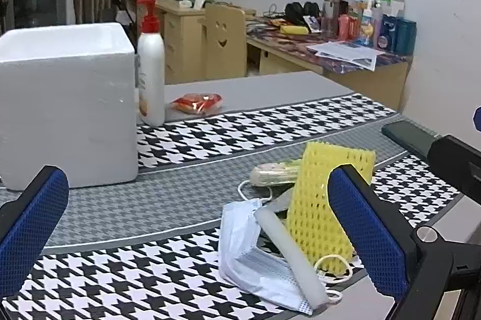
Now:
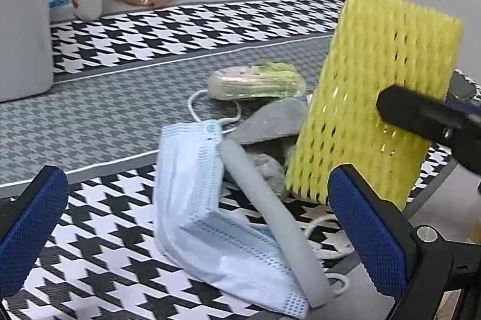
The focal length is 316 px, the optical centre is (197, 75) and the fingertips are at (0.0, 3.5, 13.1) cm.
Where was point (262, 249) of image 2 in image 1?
[283, 271]
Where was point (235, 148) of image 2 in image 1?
[269, 213]
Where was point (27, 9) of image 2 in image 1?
[127, 123]
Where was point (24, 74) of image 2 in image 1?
[118, 167]
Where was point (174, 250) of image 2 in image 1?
[231, 273]
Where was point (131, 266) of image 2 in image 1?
[204, 285]
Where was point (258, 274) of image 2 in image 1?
[282, 287]
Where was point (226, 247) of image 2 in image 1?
[263, 270]
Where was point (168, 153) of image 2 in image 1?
[228, 220]
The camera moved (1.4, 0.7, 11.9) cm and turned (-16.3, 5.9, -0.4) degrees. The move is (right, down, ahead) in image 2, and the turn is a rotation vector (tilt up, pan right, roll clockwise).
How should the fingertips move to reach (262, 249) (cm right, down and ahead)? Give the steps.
Same point in image 1: (283, 271)
Lens distortion: too large to triangulate
Depth ≈ 13.9 cm
Right of the camera ≈ 3.3 cm
Down from the camera ≈ 8.8 cm
From the fingertips = (right, down, depth) - fingertips = (3.3, 8.8, 13.9) - (0.0, 3.5, 13.1) = (3.3, 5.3, 0.8) cm
Between the fingers? no
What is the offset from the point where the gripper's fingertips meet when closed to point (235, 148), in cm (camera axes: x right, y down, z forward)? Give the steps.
Same point in image 1: (269, 213)
Lens distortion: too large to triangulate
Depth ≈ 18.1 cm
Right of the camera ≈ 2.3 cm
Down from the camera ≈ 4.3 cm
From the fingertips = (right, down, depth) - fingertips = (2.3, 4.3, 18.1) - (0.0, 3.5, 13.1) = (2.3, 0.8, 5.0) cm
Between the fingers? no
